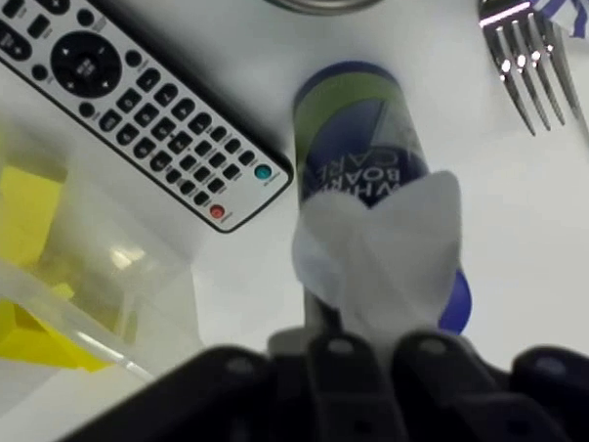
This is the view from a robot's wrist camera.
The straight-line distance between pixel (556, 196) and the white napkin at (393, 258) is 23.0 centimetres.
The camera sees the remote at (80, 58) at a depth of 28.9 centimetres.
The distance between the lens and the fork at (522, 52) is 31.3 centimetres.
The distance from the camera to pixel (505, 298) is 40.2 centimetres.
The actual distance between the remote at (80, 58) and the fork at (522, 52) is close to 18.3 centimetres.
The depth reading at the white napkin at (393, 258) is 15.9 centimetres.
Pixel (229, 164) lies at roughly 32.3 centimetres from the camera.
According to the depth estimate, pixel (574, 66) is 32.0 centimetres from the camera.
